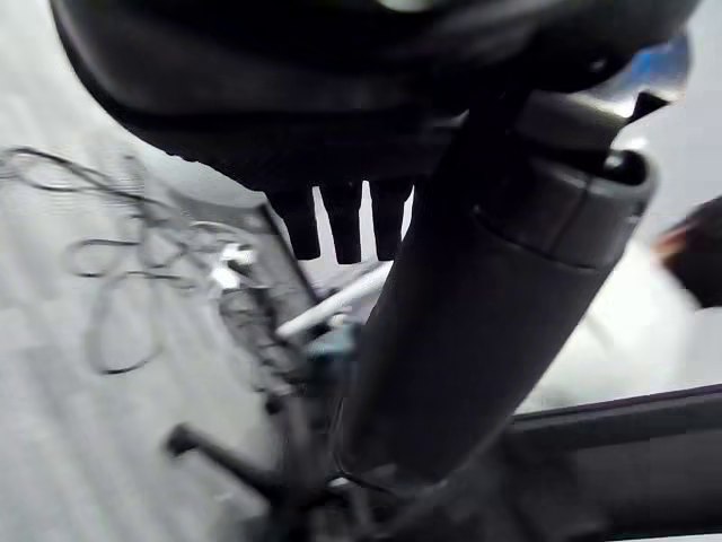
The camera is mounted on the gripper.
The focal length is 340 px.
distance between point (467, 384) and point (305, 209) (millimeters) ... 71
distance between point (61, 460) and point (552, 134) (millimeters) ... 791
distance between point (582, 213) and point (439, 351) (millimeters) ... 43
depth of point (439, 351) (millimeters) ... 85
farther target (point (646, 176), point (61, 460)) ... point (61, 460)
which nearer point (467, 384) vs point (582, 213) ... point (582, 213)
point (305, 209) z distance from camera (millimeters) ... 109
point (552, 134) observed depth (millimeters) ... 61
